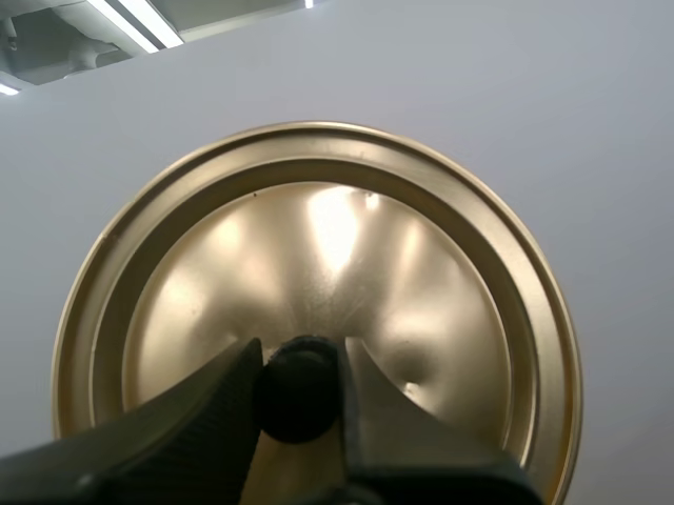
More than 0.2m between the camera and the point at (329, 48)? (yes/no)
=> Yes.
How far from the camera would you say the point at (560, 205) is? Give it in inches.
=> 14.4
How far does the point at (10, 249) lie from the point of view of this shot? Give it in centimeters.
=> 36.9
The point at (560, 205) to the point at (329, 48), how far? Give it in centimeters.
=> 25.2
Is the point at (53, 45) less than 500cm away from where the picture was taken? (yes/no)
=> Yes.
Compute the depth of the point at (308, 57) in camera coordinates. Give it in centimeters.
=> 37.0
